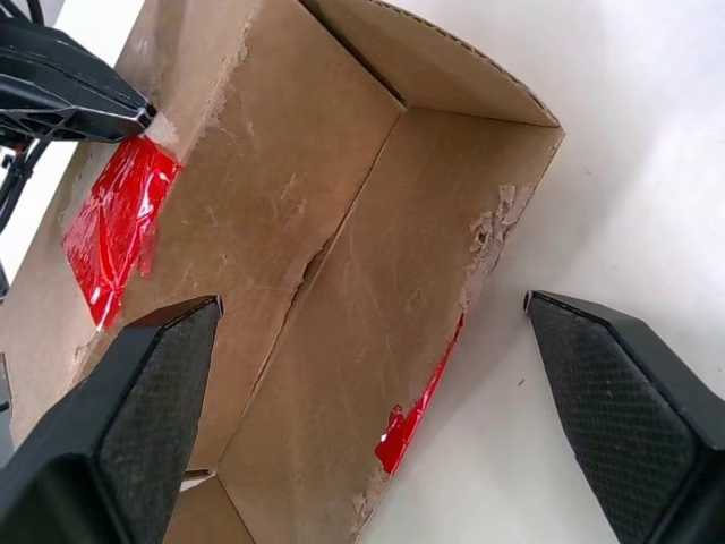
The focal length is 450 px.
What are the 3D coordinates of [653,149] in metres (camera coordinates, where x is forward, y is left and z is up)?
(0.096, -0.065, 0.026)

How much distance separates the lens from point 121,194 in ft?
0.393

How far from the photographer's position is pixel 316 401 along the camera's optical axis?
0.131m

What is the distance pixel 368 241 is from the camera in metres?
0.133

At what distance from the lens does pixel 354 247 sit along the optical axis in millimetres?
137

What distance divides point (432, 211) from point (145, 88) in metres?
0.091

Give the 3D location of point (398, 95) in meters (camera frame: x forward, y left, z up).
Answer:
(0.129, -0.013, 0.051)

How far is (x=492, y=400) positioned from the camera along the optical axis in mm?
103

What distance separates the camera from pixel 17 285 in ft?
0.533

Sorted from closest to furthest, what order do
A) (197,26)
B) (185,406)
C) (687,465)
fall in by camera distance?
(687,465) → (185,406) → (197,26)

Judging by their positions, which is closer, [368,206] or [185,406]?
[185,406]

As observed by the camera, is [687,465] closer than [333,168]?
Yes

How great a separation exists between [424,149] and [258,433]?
10.4cm

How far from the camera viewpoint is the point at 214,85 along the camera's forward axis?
0.332 feet

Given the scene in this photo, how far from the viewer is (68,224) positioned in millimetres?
142

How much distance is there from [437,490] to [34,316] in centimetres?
13.0

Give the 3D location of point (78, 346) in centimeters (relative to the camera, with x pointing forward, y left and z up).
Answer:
(10.8, 6.7, -1.8)

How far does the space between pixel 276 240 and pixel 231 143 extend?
3.3 centimetres

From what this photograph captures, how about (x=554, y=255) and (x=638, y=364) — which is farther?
(x=554, y=255)

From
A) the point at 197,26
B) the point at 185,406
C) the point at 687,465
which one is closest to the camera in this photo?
the point at 687,465

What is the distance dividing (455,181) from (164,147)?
7.3 centimetres

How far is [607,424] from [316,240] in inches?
3.69

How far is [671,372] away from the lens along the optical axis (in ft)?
0.210
